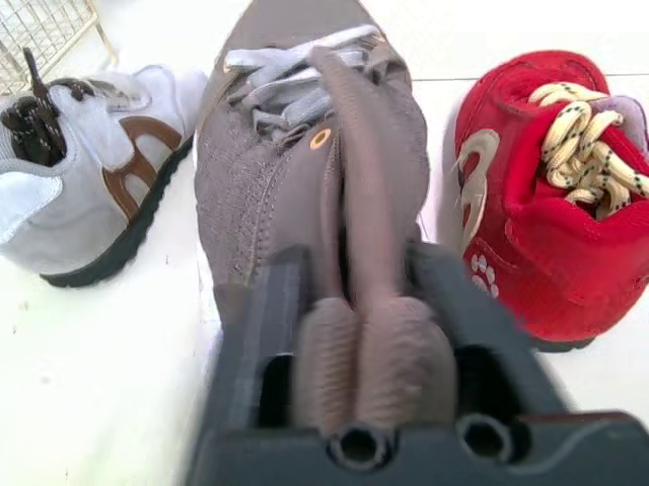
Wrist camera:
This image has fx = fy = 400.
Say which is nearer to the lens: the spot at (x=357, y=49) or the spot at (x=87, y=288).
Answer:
the spot at (x=357, y=49)
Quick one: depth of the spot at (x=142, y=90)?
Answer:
213 mm
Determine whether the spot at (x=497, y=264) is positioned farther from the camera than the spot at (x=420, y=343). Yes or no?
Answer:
yes
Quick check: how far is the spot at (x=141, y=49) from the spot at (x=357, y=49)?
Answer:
238 mm
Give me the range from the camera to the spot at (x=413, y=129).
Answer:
128 mm
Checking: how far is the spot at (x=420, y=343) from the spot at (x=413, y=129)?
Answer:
85 mm
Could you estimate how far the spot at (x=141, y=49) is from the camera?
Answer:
303 mm
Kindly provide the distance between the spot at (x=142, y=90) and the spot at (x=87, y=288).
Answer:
109 mm
